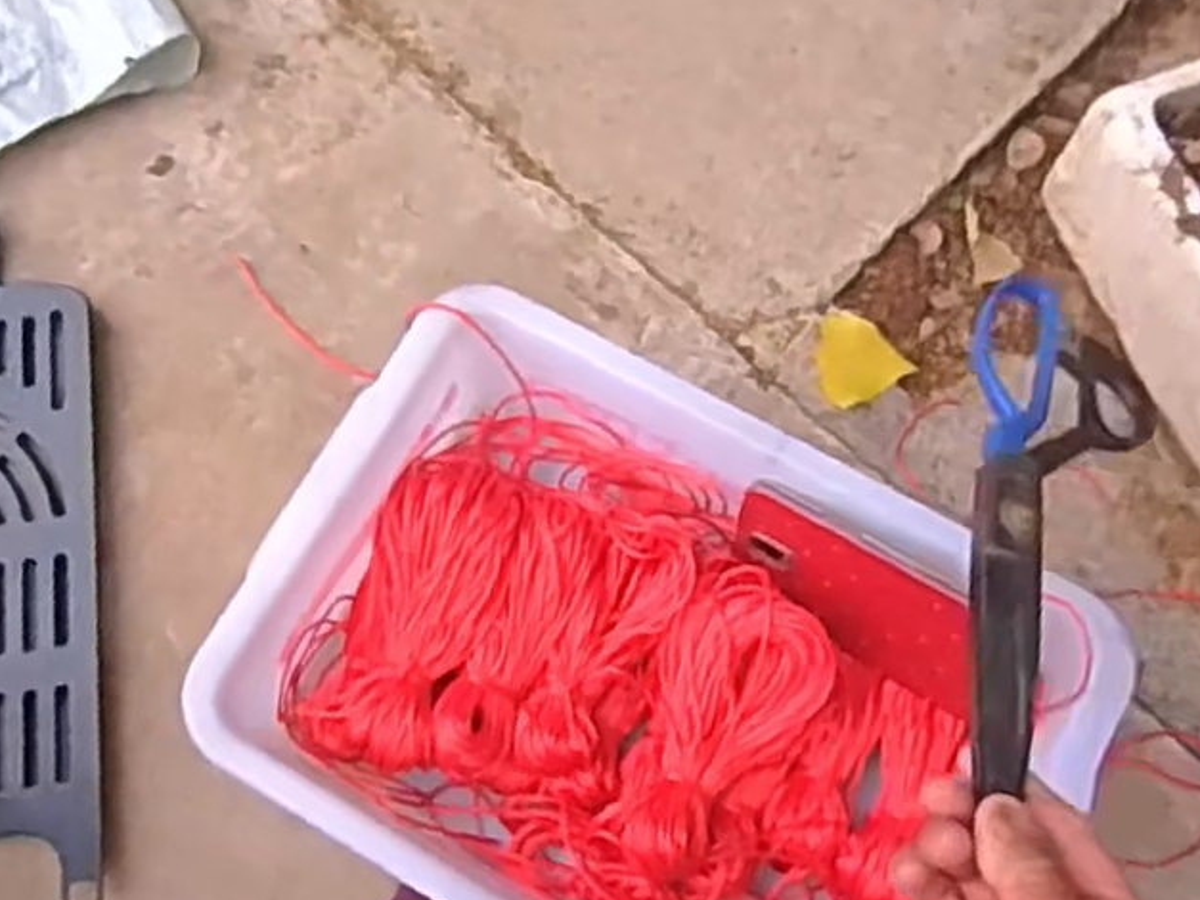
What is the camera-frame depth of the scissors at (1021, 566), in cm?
54.3
